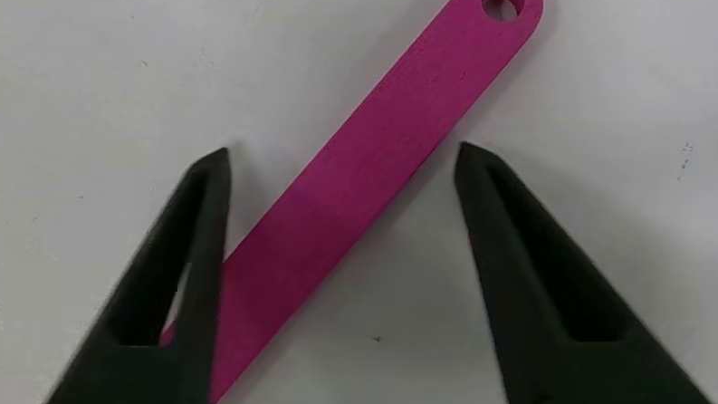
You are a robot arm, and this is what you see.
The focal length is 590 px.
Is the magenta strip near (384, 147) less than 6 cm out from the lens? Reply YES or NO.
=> NO
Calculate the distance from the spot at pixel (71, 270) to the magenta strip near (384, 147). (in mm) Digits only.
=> 75
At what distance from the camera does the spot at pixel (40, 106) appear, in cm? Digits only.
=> 13
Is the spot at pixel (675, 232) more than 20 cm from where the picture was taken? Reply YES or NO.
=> NO
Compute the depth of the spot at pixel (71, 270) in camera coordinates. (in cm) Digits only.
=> 13
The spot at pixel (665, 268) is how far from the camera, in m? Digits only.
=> 0.13
